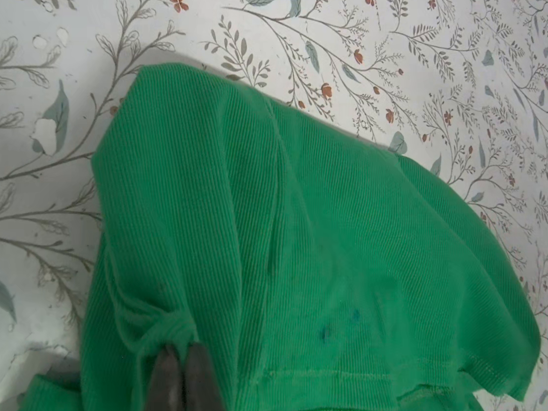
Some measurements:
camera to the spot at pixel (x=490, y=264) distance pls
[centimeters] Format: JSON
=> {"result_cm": 29.9}
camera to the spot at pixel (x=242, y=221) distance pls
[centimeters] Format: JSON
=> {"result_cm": 14.8}
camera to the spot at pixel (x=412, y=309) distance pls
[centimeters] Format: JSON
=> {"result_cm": 24.6}
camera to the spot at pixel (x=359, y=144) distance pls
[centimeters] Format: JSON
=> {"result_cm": 24.3}
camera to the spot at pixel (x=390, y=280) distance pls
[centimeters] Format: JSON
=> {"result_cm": 23.6}
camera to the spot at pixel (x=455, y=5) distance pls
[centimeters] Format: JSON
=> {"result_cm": 41.4}
